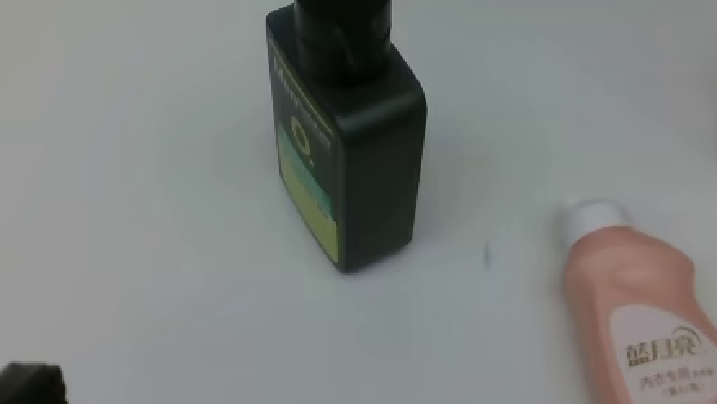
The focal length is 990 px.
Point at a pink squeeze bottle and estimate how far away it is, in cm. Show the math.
Pixel: (655, 354)
Endpoints: (587, 358), (712, 324)
Apparent size = √((712 − 587)² + (358 − 324)²) = 130 px
Physical size ≈ 4.8 cm
Distance from the camera = focal length × physical size / apparent size = 990 × 4.8 / 130 = 36.6 cm
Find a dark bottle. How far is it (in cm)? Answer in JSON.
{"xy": [350, 110], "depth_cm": 34.1}
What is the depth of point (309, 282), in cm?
42.2
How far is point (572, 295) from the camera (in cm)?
40.1
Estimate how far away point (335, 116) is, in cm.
34.1
